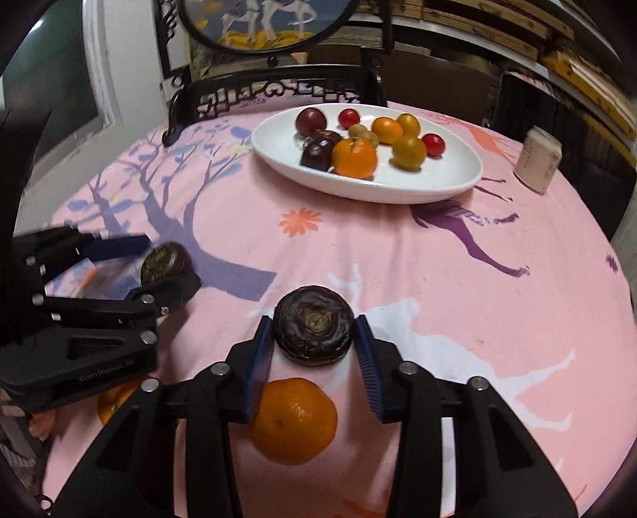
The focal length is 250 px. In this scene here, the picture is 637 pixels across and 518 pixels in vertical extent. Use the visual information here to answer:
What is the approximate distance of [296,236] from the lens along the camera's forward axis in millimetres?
176

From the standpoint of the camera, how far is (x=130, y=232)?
187 millimetres

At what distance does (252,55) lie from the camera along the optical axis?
11.49 inches

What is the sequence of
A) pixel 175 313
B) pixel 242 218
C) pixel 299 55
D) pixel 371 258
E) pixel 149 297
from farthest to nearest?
pixel 299 55, pixel 242 218, pixel 371 258, pixel 175 313, pixel 149 297

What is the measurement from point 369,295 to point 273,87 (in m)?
0.400

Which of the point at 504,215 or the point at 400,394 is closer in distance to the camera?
the point at 400,394

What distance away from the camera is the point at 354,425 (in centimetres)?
9.7

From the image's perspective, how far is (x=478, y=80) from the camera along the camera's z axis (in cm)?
62.9

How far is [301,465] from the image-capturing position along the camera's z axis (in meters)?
0.084

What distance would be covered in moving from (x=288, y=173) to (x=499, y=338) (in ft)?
0.642

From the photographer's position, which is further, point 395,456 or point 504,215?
point 504,215

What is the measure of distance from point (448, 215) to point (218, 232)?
196 millimetres

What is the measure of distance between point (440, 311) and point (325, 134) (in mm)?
207

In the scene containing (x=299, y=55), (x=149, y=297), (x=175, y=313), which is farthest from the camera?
(x=299, y=55)

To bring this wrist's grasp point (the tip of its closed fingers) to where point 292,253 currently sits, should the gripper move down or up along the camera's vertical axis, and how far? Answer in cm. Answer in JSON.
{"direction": "up", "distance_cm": 4.1}

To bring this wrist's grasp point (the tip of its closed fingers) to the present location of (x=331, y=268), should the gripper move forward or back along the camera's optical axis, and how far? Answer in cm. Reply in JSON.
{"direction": "forward", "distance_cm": 2.8}

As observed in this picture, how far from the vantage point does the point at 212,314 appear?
137 mm

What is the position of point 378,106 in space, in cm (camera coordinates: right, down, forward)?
(10.7, -25.7, 34.2)

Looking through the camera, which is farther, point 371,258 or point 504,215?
point 504,215

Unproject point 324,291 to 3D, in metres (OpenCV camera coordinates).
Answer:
(0.005, 0.016, 0.124)

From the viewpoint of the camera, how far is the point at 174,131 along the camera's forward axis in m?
0.338

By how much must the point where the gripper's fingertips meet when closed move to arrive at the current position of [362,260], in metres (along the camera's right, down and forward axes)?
(0.030, -0.036, 0.032)

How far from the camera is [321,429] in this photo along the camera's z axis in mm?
77

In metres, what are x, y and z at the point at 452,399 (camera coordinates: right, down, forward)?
(0.048, 0.049, 0.065)

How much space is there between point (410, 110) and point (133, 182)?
0.515 m

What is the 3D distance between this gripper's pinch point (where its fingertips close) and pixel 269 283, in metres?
0.043

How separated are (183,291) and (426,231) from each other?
179 mm
